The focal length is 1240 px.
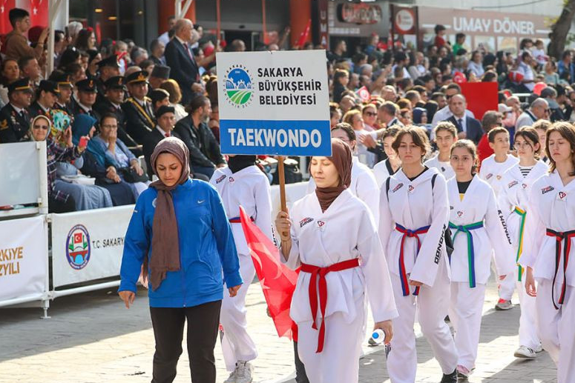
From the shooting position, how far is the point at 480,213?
34.1ft

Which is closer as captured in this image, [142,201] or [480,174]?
[142,201]

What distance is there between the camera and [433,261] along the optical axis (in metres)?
8.94

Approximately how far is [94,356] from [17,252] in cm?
194

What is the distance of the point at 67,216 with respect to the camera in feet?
41.7

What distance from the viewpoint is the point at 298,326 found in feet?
24.3

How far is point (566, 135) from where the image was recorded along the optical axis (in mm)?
8707

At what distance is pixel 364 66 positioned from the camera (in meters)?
23.0

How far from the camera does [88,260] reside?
13.1m

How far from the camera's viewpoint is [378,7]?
113 ft

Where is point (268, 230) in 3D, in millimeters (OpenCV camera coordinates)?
(-145, 307, 9705)

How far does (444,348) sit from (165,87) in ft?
22.7

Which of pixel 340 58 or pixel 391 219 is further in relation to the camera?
pixel 340 58

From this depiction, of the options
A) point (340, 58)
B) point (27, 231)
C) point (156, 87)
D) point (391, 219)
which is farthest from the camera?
point (340, 58)

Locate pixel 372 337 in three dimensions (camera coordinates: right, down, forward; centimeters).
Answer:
(76, 131, 1114)

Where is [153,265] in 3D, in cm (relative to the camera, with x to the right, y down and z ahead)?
(-85, 47, 785)

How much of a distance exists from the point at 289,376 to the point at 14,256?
365cm

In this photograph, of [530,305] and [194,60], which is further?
[194,60]

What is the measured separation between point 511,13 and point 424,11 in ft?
19.8

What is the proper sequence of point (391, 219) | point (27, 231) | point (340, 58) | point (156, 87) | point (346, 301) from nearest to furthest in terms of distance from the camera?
1. point (346, 301)
2. point (391, 219)
3. point (27, 231)
4. point (156, 87)
5. point (340, 58)

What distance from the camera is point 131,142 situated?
14438mm

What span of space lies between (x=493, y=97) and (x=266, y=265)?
43.5 ft

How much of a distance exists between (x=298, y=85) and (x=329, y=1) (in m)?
24.2
